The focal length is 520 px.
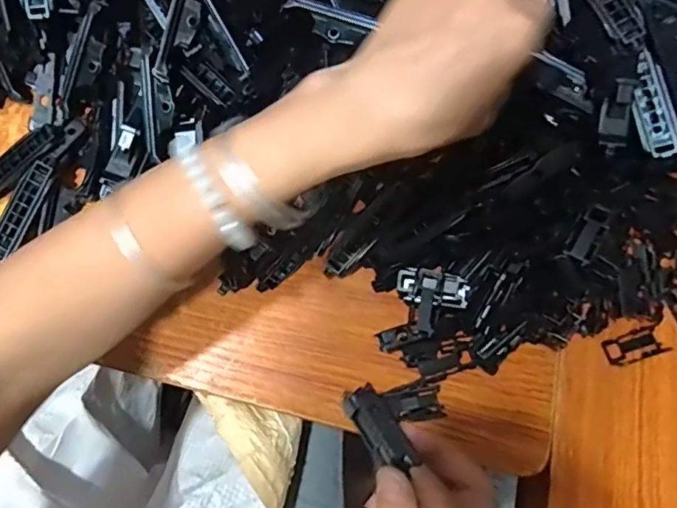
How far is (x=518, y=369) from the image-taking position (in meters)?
0.361

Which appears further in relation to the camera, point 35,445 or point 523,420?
point 35,445

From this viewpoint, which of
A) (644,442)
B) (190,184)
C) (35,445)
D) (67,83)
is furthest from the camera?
(35,445)

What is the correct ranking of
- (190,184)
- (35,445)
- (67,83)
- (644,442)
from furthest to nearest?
(35,445) > (644,442) > (67,83) > (190,184)

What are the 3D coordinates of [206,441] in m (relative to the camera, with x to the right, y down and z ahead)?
(-0.107, 0.150, 0.421)

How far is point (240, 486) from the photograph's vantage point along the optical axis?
397 mm

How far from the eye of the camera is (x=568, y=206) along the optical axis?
1.128 feet

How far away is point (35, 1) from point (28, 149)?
0.095 meters

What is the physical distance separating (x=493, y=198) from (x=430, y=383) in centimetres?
12.6

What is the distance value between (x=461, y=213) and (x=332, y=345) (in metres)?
0.120

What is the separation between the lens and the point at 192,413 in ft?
1.449

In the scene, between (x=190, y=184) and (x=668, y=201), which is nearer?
(x=190, y=184)

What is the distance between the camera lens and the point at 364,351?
35.0cm

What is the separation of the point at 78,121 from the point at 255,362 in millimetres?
208

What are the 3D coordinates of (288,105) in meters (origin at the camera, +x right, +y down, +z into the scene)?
(-0.023, -0.069, 0.236)

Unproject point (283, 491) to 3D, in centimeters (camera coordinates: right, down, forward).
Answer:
(-4.1, 17.2, 38.9)

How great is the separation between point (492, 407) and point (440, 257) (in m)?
0.101

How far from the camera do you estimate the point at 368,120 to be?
22.8cm

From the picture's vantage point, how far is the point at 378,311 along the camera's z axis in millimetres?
361

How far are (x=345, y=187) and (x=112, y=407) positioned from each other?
34.1cm

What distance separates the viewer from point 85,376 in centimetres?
47.2

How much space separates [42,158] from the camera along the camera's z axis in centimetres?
33.0
